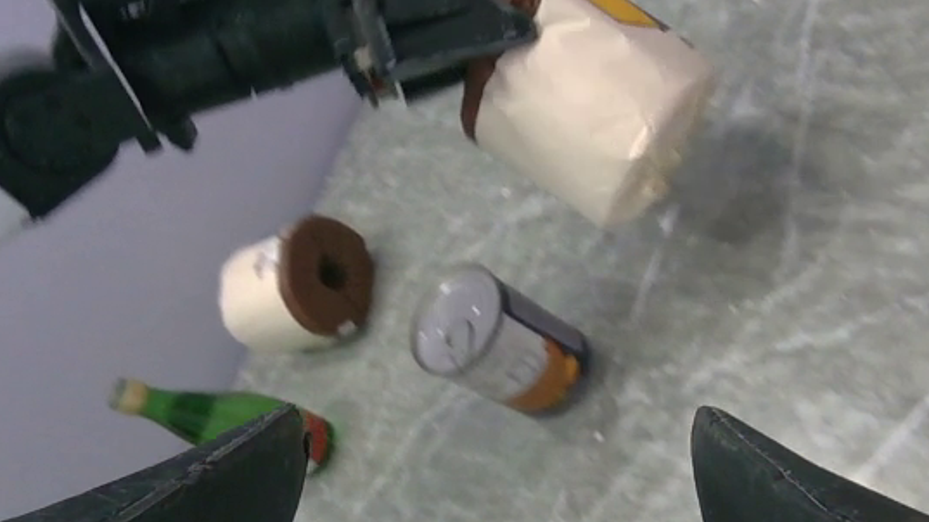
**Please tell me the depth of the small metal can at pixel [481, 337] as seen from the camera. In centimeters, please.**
40.7 centimeters

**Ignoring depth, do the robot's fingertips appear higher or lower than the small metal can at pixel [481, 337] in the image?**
Lower

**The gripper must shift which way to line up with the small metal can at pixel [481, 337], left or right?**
Left

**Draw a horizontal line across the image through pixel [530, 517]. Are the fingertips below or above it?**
Above

